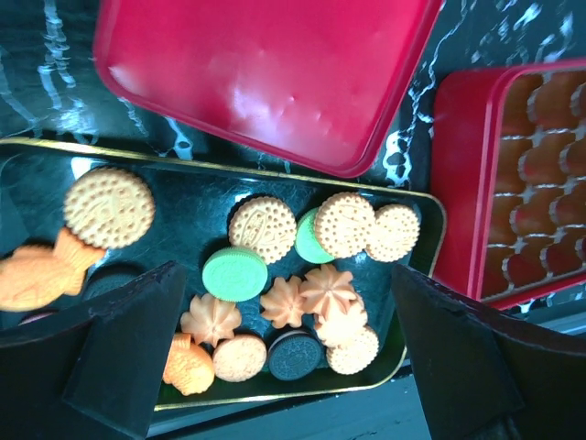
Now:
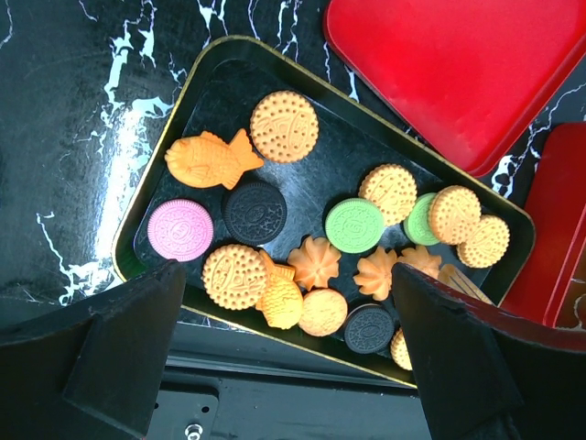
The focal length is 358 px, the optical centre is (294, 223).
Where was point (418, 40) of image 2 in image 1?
[235, 46]
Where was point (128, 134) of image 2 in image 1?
out of view
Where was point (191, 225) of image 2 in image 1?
hidden
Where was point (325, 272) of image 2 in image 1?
[223, 328]
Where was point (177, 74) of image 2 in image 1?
out of view
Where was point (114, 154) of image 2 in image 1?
out of view
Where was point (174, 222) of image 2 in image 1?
hidden
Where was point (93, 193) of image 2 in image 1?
out of view
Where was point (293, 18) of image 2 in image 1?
[65, 81]
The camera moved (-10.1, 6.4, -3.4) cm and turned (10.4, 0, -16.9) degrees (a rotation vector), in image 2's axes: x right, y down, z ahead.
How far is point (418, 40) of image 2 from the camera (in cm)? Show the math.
In image 1: (235, 46)
Lens distortion: small
With the camera's turn undone = (235, 46) rotated by (-10.4, 0, 16.9) degrees = (280, 112)
Shift in x = 280 − 418 = -138 px
Pixels from centre = 280 − 294 = -14 px
Depth = (focal length × move right − pixels from centre × move ahead) / shift = (358 × (-10.1) − (-14) × (-3.4)) / (-138) = (-3615.8 − 47.6) / (-138) = -3663.4 / (-138) = 26.5 cm
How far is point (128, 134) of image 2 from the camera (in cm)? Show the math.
In image 1: out of view, so can't triangulate
Estimated depth ≈ 23.2 cm
